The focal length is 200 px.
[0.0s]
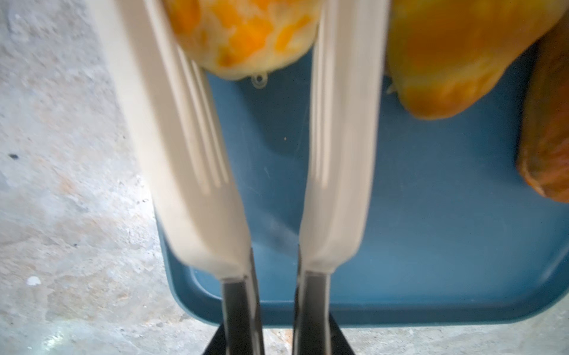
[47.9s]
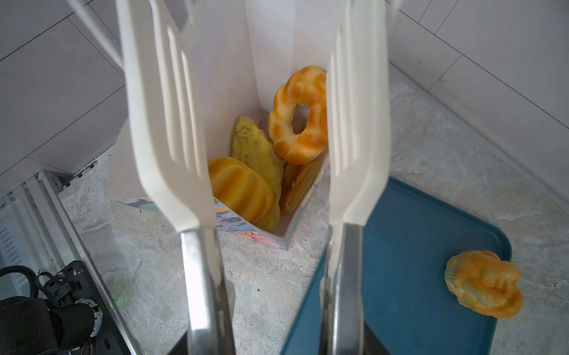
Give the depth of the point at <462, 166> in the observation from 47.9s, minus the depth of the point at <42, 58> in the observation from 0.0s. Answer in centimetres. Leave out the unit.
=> 29.4
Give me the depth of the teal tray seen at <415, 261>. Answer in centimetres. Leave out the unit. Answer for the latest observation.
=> 34.0
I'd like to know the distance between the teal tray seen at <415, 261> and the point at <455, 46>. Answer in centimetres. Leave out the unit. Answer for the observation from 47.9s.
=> 36.8
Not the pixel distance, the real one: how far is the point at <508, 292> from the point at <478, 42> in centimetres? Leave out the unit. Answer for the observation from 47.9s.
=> 37.2
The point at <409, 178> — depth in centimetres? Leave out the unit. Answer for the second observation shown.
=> 38.1
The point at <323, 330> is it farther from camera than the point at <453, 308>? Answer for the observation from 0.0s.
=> Nope
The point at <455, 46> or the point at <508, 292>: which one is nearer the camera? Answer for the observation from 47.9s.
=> point at <508, 292>
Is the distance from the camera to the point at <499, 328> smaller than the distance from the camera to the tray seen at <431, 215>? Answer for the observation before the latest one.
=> Nope
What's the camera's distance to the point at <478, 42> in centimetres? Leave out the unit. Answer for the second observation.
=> 33.6
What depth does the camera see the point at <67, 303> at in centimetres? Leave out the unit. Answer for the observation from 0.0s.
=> 13.7
